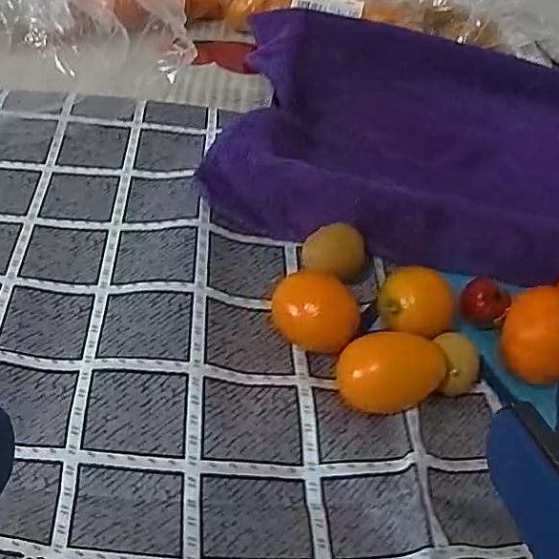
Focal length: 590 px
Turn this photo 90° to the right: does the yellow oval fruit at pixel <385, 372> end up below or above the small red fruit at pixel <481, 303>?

above

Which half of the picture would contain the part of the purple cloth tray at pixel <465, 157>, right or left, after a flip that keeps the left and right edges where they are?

right

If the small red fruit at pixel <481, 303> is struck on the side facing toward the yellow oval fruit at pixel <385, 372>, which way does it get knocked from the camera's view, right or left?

right

